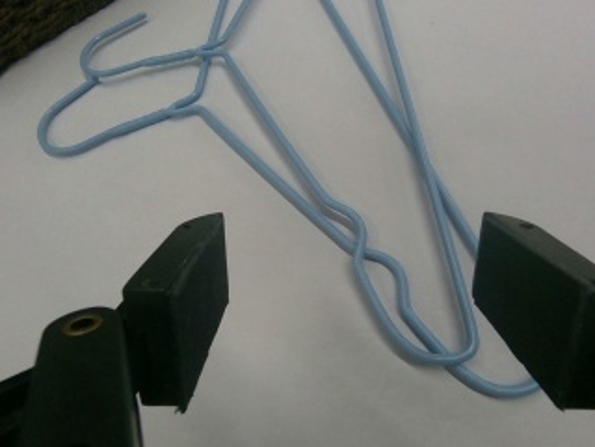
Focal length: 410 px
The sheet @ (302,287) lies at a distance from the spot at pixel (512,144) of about twelve centimetres.
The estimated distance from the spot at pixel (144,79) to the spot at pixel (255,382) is twenty centimetres.
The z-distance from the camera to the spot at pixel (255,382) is seventeen centimetres.
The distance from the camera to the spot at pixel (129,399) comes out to five centimetres.
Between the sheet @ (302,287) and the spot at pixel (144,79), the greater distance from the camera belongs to the spot at pixel (144,79).
